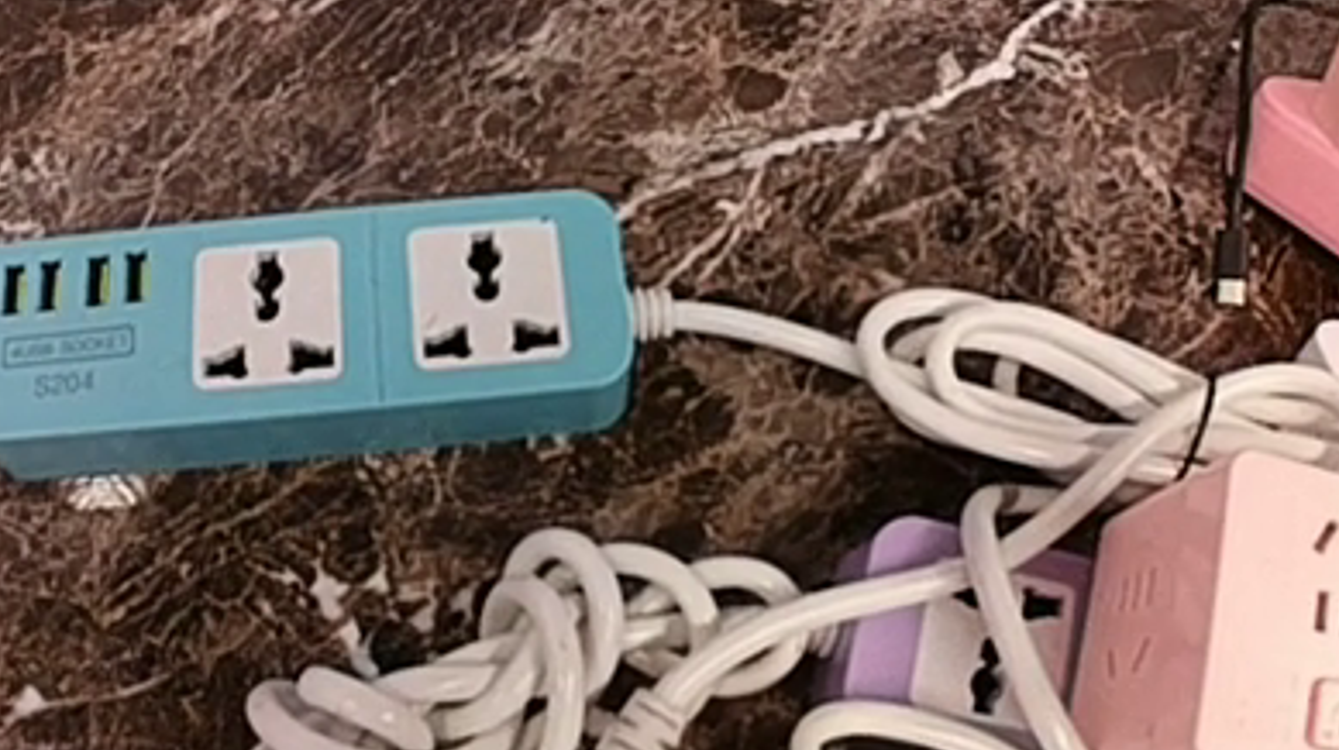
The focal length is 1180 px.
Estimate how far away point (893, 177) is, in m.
0.320
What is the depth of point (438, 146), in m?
0.303
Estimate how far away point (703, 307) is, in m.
0.279
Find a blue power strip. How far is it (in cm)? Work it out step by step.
Pixel: (438, 321)
Edges: (277, 219), (299, 455)
Size in pixels = √((299 - 277)² + (455 - 219)²) = 237 px
Actual size ≈ 5.3 cm
Depth = focal length × actual size / size in pixels = 1180 × 5.3 / 237 = 26.4 cm
